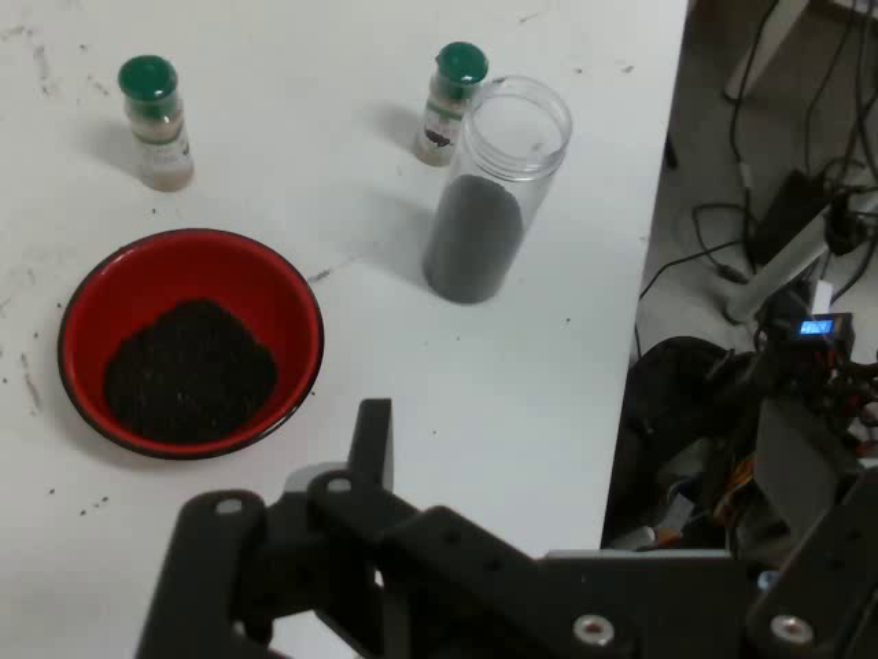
Q1. From the camera's view, a person staring at the jar at (511, 151) hears 'look at the spice bottle at (147, 76)'. Which way do they turn, right or left?
A1. left

Q2. Is the spice bottle at (147, 76) most distant from the right or left edge of the photo?
A2. right

